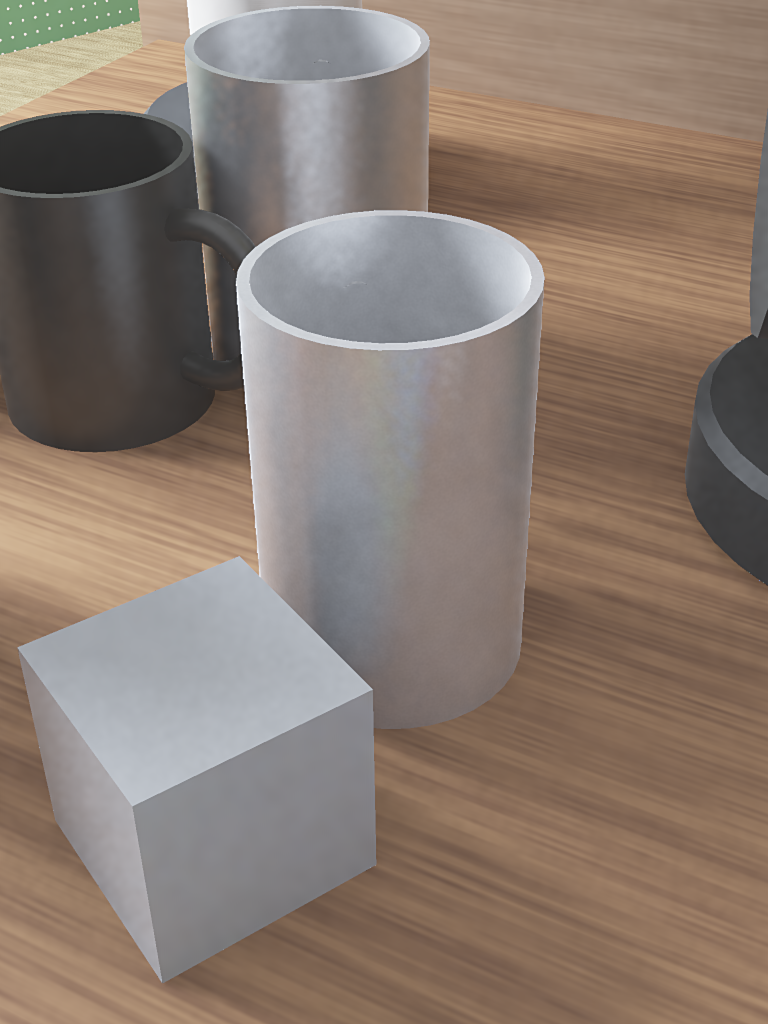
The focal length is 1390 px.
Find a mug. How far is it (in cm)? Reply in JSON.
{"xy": [106, 281], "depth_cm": 43.2}
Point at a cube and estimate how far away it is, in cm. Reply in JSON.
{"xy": [205, 760], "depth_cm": 27.7}
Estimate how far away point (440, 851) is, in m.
0.329
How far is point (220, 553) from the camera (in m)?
0.422
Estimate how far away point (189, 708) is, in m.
0.289
